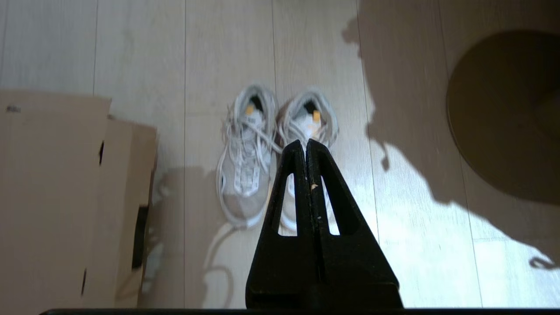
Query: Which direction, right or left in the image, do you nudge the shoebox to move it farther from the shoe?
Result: Left
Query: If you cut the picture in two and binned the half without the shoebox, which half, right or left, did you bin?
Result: Right
